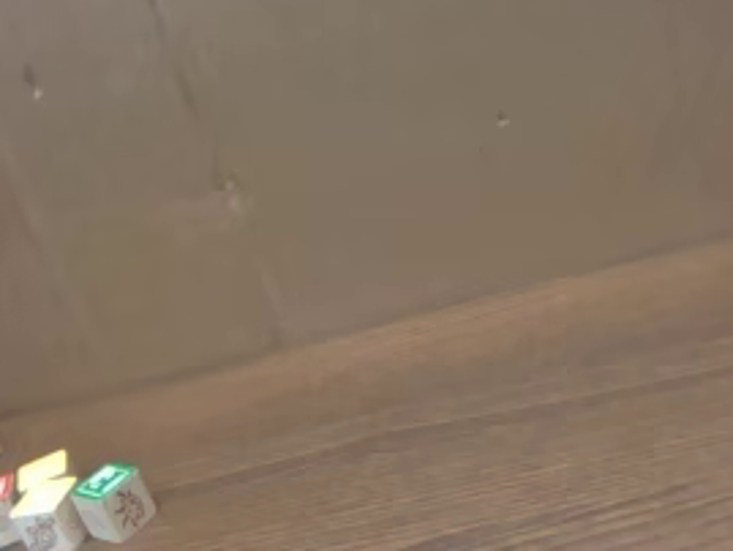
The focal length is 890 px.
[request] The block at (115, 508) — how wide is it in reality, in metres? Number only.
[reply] 0.038
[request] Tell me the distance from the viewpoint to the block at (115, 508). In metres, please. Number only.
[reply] 0.482
